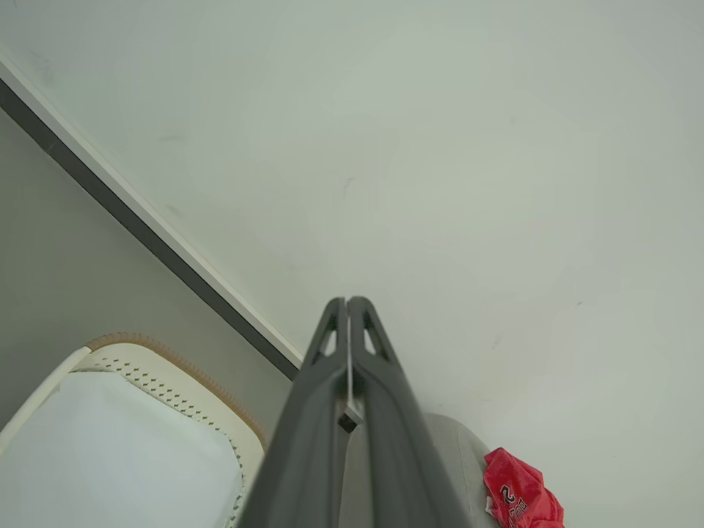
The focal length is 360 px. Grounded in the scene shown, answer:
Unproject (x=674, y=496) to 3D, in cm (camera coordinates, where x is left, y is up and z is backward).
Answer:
(-92.1, -66.4, -96.3)

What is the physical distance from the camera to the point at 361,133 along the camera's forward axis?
0.511m

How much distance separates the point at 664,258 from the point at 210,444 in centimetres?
75.7

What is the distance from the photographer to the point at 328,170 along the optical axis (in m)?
0.542

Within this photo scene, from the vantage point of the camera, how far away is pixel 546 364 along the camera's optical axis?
730 millimetres

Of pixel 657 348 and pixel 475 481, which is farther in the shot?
pixel 657 348

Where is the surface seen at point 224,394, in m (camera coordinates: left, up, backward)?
(0.165, -0.169, -0.451)

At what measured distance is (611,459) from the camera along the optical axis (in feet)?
2.907

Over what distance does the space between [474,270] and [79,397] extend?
586mm

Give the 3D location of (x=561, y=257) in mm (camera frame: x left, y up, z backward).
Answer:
(-345, 11, -595)

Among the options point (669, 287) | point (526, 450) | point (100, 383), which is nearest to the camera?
point (100, 383)

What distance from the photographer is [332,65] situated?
0.468m

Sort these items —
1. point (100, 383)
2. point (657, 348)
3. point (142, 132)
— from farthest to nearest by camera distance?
point (657, 348)
point (142, 132)
point (100, 383)

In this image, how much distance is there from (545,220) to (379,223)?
10.08 inches

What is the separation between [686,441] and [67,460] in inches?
47.77

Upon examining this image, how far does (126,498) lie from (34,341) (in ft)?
0.744

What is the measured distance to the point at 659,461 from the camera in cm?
87.2

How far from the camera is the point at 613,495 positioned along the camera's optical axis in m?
0.979

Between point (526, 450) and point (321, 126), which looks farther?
point (526, 450)

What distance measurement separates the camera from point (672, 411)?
0.768 meters

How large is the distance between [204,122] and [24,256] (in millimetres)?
307

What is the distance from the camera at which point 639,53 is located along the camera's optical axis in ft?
1.434

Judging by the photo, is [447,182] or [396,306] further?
[396,306]
